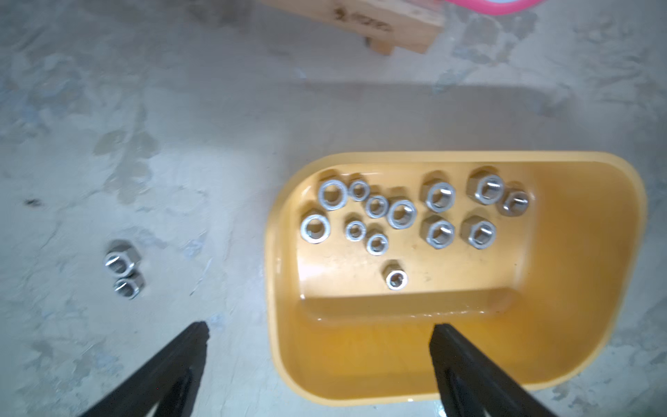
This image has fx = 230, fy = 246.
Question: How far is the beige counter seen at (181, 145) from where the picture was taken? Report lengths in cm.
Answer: From the viewpoint of this photo, the beige counter seen at (181, 145) is 17.9 centimetres away.

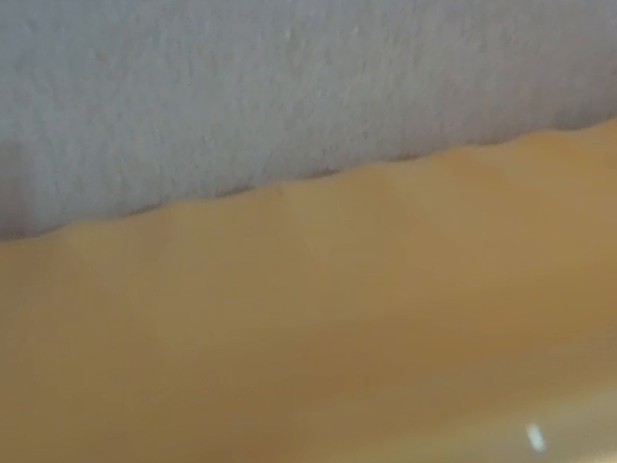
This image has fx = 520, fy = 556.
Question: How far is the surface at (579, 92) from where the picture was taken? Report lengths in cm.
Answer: From the viewpoint of this photo, the surface at (579, 92) is 9.5 centimetres away.

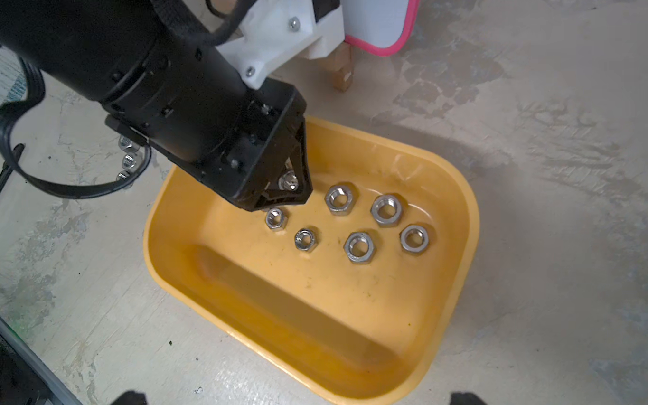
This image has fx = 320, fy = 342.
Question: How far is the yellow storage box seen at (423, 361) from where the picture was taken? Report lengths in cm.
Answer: From the viewpoint of this photo, the yellow storage box seen at (423, 361) is 18.8 centimetres away.

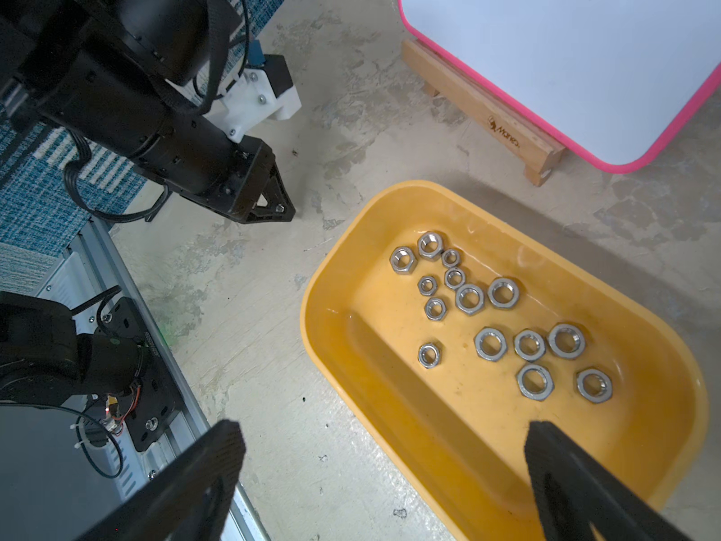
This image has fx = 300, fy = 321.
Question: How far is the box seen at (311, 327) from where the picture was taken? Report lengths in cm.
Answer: From the viewpoint of this photo, the box seen at (311, 327) is 26.1 centimetres away.

